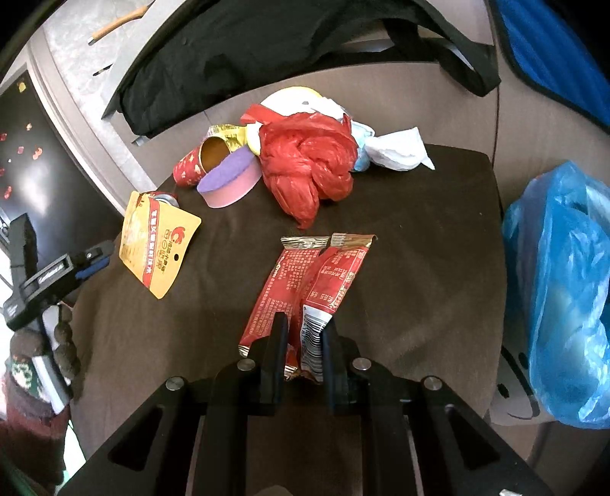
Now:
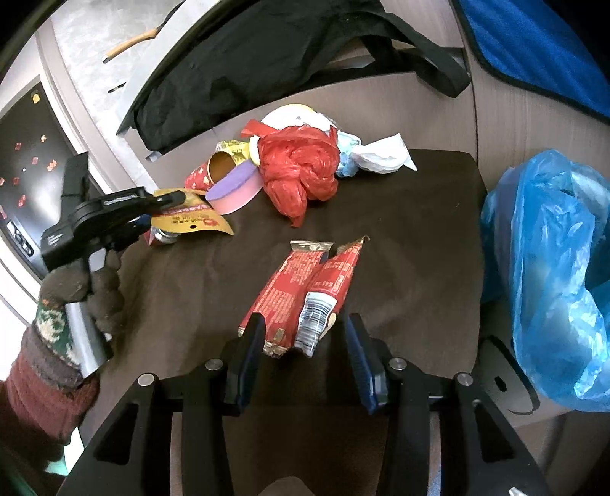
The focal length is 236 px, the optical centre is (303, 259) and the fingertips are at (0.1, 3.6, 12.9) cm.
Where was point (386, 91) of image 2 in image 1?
[404, 80]
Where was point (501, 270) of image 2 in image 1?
[523, 291]
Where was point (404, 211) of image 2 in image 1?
[425, 217]
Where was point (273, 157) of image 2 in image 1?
[278, 148]
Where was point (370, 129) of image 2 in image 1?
[384, 119]
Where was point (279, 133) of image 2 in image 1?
[286, 121]
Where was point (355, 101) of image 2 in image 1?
[369, 88]
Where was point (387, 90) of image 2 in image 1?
[406, 79]
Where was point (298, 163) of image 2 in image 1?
[309, 158]
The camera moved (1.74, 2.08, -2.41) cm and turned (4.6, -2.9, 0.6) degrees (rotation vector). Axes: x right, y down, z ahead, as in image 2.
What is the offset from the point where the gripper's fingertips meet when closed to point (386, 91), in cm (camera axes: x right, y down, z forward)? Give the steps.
Same point in image 1: (404, 80)
Lens distortion: too large to triangulate
Estimated depth ≈ 20.9 cm
Right of the camera ≈ 9.5 cm
Down from the camera ≈ -19.4 cm
Offset = (right, down, depth) − fingertips = (9.5, -19.4, 20.9) − (0.1, 3.6, 12.9) = (9.4, -23.0, 8.0) cm
Between the fingers? no
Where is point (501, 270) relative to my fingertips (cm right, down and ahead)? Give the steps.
Same point in image 1: (523, 291)
Lens distortion: too large to triangulate
Estimated depth ≈ 12.2 cm
Right of the camera ≈ 13.9 cm
Down from the camera ≈ 0.8 cm
Offset = (right, down, depth) − fingertips = (13.9, 0.8, 12.2) − (0.1, 3.6, 12.9) = (13.8, -2.8, -0.7) cm
Between the fingers? no
